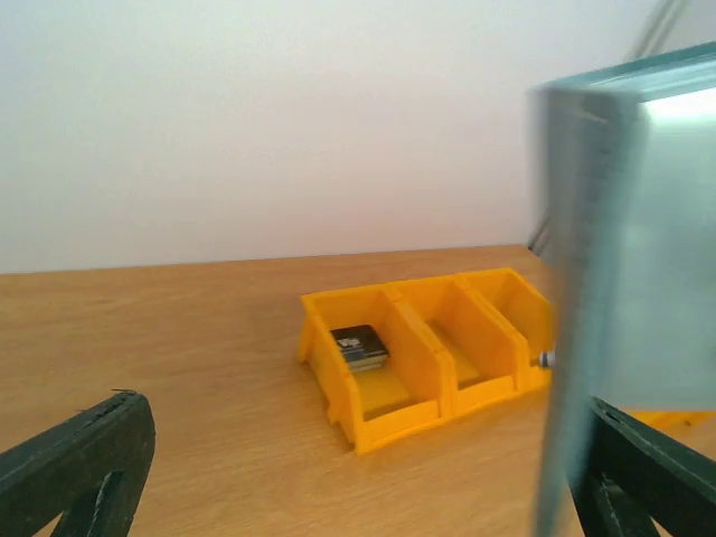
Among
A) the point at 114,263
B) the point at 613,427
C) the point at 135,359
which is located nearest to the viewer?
the point at 613,427

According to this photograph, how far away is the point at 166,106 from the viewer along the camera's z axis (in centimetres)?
49.3

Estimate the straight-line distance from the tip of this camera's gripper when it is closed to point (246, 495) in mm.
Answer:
351

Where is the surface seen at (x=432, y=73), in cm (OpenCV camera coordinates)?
(10.9, -26.9, 61.2)

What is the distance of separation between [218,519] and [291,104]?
460 millimetres

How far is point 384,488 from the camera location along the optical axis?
1.385 feet

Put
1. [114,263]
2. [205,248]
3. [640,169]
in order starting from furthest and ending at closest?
1. [205,248]
2. [114,263]
3. [640,169]

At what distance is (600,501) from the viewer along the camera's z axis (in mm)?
80

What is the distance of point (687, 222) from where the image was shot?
100 mm

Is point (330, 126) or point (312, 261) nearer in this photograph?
point (330, 126)

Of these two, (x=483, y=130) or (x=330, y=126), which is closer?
(x=330, y=126)

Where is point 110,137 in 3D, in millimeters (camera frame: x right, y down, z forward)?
(-274, -144, 487)

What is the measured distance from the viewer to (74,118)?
18.16 inches

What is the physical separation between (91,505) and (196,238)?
1.858 ft

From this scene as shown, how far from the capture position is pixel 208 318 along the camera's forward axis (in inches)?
21.65

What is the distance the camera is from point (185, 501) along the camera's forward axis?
0.369 m

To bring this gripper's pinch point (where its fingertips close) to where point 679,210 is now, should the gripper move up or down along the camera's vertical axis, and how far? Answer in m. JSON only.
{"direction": "up", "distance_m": 0.046}

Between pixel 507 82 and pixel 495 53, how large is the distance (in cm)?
5.9

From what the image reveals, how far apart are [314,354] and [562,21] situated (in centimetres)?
60.7

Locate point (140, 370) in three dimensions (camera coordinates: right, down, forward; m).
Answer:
(-0.228, 0.112, 0.463)

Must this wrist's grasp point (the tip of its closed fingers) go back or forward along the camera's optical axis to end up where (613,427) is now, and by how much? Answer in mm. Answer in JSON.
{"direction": "back", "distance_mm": 19}

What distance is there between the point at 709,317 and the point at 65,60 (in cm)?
53.8

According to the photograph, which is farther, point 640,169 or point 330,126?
point 330,126

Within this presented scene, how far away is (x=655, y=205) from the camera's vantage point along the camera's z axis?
99mm

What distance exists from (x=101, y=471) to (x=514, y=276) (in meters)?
0.661

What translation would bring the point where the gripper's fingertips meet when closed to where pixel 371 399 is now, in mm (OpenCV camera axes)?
(20, 121, 408)

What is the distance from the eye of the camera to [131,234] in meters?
0.568
